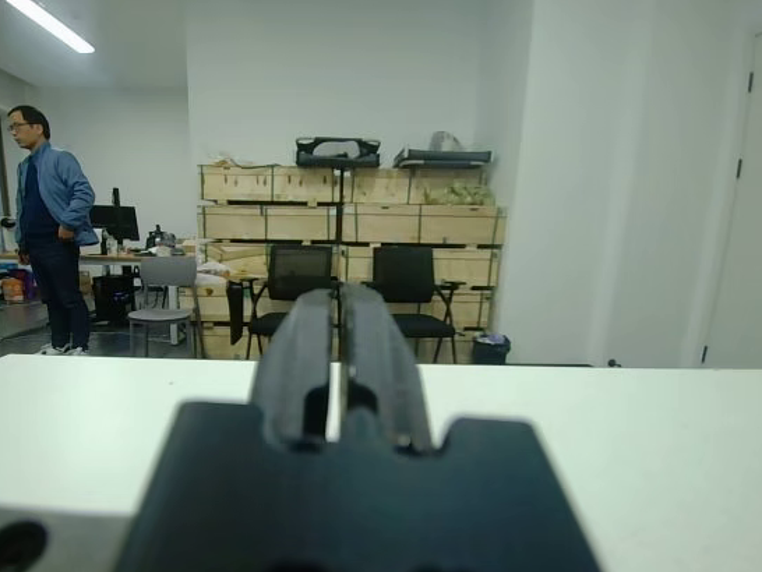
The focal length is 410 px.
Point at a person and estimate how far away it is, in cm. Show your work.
Position in the image: (48, 226)
Endpoints: (15, 232), (92, 227)
Span in pixels = √((92 − 15)² + (232 − 227)²) = 77 px
True span ≈ 45.4 cm
Depth = focal length × true span / span in pixels = 410 × 45.4 / 77 = 241.7 cm
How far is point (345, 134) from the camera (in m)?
2.990
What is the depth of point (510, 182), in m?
2.455
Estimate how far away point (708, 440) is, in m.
0.415
